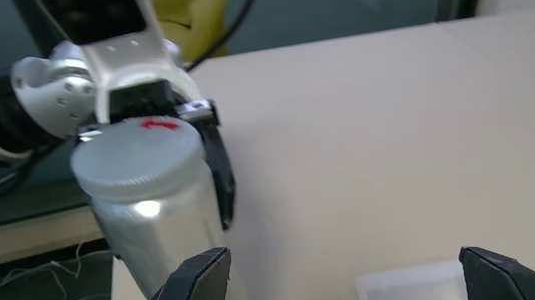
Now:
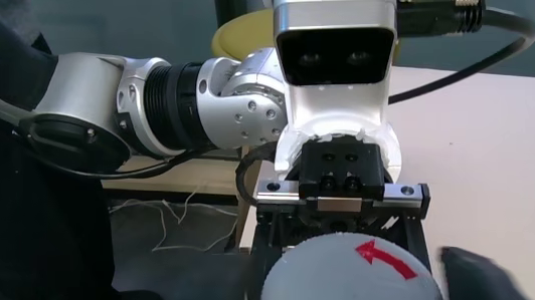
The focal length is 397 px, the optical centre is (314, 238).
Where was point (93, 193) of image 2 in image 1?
out of view
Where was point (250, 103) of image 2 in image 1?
[67, 85]
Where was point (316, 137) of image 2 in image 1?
[119, 88]
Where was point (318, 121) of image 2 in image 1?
[119, 77]
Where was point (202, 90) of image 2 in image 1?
[20, 86]
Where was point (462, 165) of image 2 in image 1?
[298, 118]
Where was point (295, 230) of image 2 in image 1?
hidden
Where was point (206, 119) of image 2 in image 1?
[33, 111]
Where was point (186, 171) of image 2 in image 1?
[66, 222]
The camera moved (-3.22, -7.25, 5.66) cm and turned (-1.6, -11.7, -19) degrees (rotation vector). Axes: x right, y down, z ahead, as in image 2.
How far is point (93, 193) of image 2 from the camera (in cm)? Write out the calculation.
In image 1: out of view, so can't triangulate
Depth by eye ≈ 92.9 cm
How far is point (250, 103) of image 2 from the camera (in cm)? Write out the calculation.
In image 1: (67, 85)
Lens distortion: small
Corrected for the turn = (67, 85) rotated by (1.6, 11.7, 19) degrees = (222, 31)
Parallax in y = 31 − 103 = -72 px
Pixels from centre = 31 − 238 = -207 px
Depth = (focal length × move down − pixels from centre × move ahead) ÷ parallax = (397 × (-7.25) − (-207) × 5.66) ÷ (-72) = (-2878.25 − (-1171.62)) ÷ (-72) = -1706.63 ÷ (-72) = 23.7 cm
